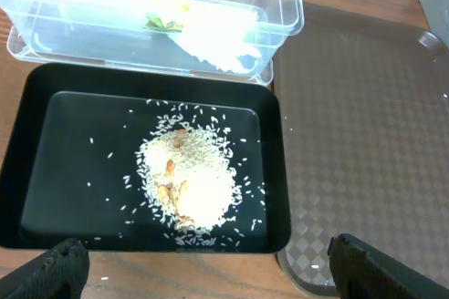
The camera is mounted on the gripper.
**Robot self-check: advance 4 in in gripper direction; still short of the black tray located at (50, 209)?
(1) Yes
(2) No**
1

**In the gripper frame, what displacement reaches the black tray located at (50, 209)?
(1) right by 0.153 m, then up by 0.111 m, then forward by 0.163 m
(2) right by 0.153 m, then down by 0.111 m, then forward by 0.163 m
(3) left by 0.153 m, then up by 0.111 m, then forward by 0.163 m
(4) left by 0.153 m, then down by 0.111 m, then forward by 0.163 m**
4

